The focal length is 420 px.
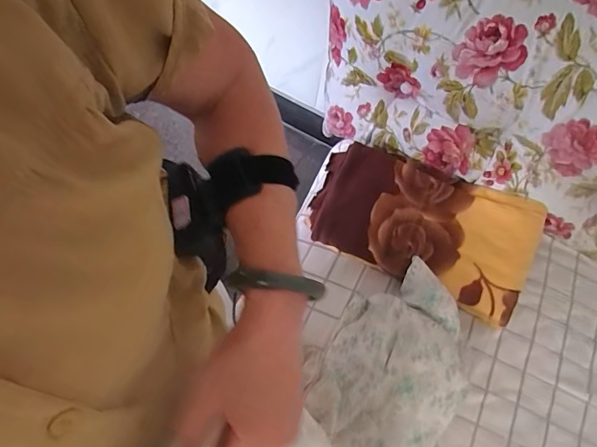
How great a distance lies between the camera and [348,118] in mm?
1050

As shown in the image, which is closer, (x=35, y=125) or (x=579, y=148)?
(x=35, y=125)

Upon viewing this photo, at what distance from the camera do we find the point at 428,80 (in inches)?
33.98

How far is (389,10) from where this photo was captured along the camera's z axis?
2.666 feet

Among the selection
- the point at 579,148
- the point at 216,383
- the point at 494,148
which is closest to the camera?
the point at 216,383

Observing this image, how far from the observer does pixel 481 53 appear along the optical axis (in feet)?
2.557

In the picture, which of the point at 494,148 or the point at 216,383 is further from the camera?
the point at 494,148

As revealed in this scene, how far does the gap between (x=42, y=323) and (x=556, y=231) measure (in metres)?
1.051

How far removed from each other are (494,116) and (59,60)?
2.801 ft

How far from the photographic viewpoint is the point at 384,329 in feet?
2.723

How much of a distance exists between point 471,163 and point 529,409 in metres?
0.526

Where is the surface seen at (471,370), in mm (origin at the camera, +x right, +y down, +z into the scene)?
(367, 312, 901)

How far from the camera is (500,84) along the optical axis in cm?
79.6

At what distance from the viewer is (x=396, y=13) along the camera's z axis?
80.9cm

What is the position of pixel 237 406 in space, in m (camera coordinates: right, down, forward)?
(-0.036, 0.109, 0.252)

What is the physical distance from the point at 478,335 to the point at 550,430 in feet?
0.719

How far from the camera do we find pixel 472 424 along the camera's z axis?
32.77 inches

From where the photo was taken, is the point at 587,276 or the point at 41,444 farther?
the point at 587,276

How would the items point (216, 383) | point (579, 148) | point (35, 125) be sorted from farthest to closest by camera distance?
point (579, 148), point (216, 383), point (35, 125)

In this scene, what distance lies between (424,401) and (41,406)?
0.731 m

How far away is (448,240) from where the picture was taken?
90.9 centimetres

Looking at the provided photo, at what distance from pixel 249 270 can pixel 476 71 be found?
2.323 feet

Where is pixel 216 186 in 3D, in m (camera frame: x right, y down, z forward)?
(-0.059, -0.027, 0.303)
